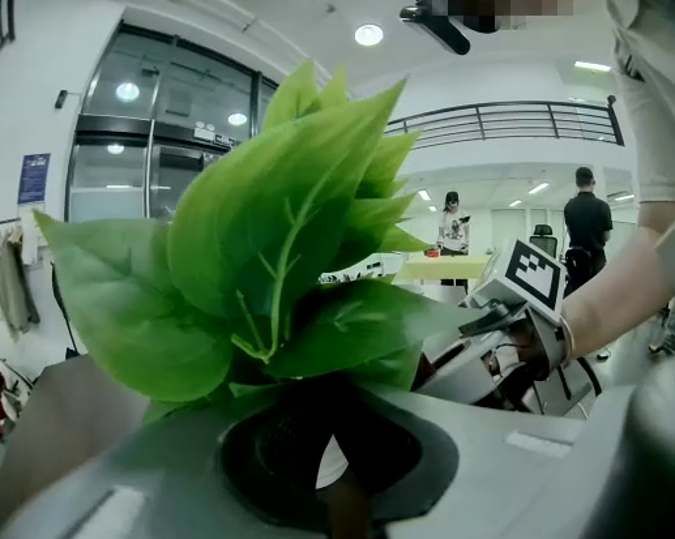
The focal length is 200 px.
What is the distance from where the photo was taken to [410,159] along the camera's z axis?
3790 mm

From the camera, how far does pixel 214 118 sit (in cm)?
206.1

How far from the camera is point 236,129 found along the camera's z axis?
93.36 inches

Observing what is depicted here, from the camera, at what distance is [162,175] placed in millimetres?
1642
